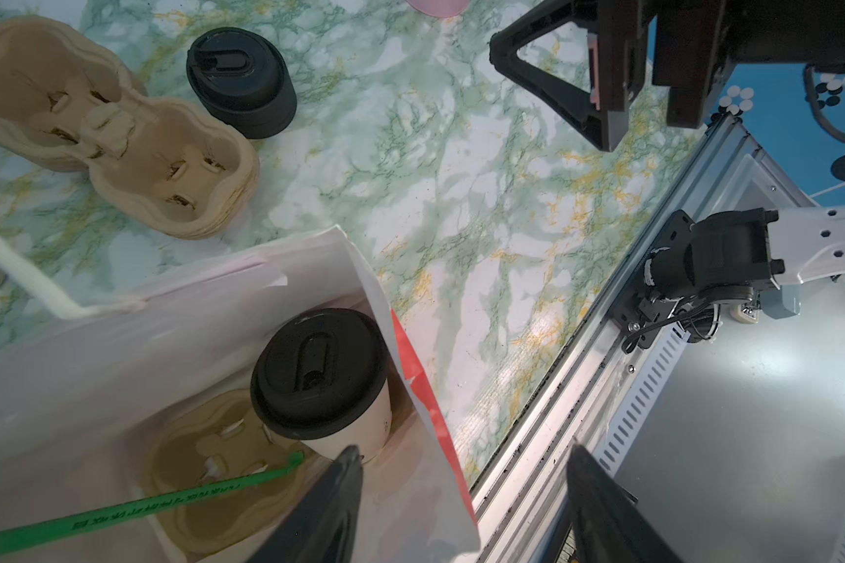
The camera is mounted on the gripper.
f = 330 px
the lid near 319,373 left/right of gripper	left
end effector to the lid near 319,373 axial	9.1 centimeters
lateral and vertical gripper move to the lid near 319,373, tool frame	8.4 centimeters left; 5.2 centimeters down
